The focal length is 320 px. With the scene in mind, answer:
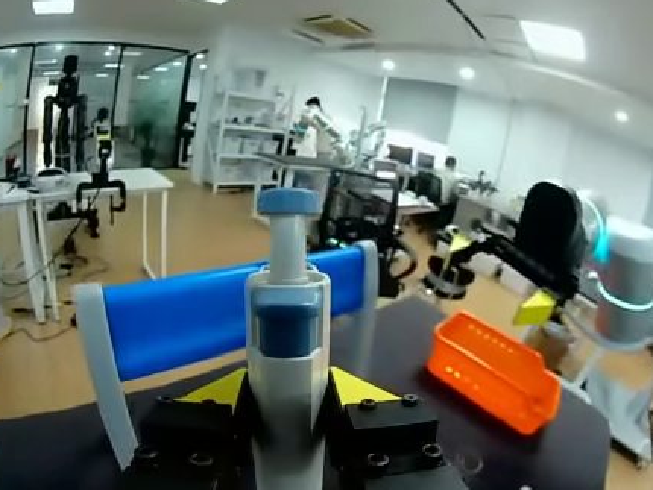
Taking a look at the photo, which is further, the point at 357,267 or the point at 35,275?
the point at 35,275

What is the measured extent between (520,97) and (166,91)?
19.453ft

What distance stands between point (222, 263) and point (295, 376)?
8.157 feet

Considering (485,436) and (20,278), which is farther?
(20,278)

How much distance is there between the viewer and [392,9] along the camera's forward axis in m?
2.66

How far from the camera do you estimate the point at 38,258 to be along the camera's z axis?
132.1 centimetres

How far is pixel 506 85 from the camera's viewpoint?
378.8cm

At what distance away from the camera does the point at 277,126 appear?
189.57 inches

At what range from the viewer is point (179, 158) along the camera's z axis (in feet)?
17.47

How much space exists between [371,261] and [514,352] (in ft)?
1.51

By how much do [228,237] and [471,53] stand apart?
3.57 metres

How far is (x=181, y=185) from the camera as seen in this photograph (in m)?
4.33

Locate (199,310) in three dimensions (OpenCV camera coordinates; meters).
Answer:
(-0.093, 0.049, 0.222)

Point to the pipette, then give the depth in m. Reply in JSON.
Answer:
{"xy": [286, 402], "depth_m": 0.098}

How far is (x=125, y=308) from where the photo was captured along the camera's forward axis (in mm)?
182

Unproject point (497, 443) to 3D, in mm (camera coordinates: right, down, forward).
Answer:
(305, 332, 418)

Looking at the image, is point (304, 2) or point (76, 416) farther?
point (304, 2)

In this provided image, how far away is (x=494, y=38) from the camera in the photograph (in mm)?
2586
